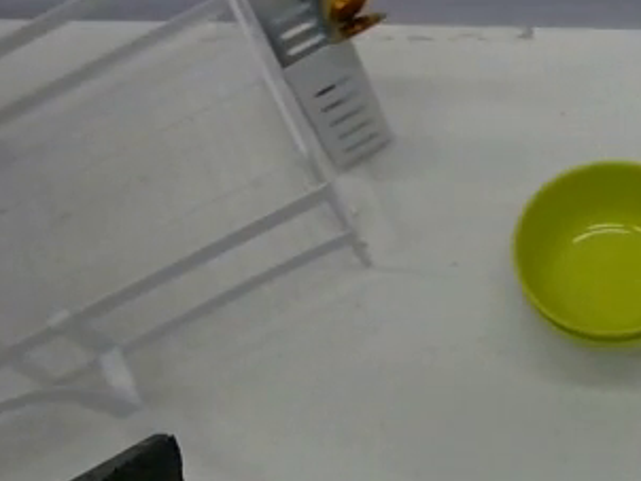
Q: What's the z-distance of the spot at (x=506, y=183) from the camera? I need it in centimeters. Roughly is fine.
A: 59
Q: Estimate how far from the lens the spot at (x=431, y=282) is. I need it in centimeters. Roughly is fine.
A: 57
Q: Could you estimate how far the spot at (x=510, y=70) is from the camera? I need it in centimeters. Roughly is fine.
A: 63
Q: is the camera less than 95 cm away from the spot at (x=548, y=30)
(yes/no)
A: yes
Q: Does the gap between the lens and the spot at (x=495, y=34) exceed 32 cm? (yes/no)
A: yes
